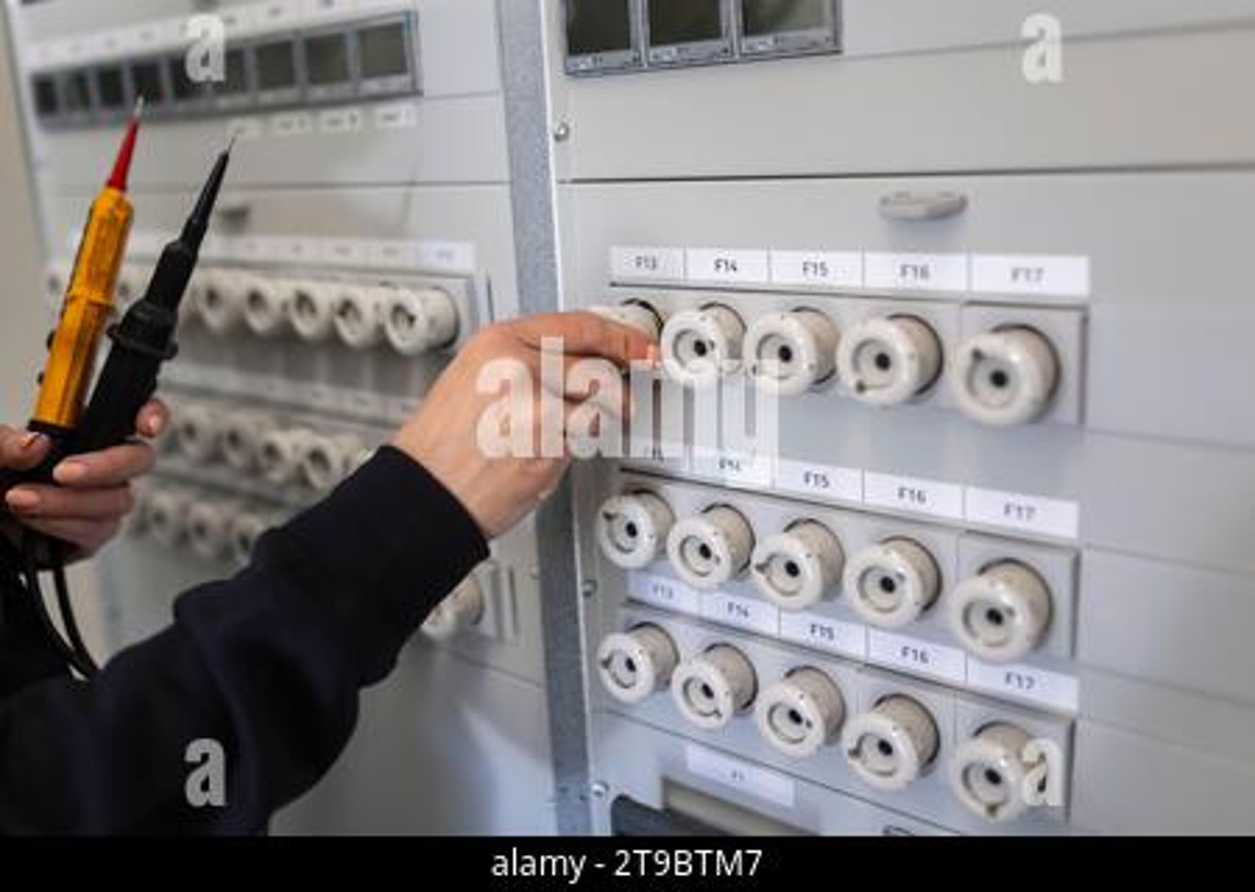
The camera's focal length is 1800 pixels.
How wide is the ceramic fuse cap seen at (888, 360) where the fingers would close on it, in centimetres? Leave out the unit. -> 4.3
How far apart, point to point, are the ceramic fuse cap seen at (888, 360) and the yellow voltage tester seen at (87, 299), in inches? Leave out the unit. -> 15.3
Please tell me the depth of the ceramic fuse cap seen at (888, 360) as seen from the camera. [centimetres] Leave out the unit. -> 73.3
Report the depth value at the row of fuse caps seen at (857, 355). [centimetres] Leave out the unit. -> 73.9
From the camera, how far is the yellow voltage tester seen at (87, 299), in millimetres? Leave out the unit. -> 861
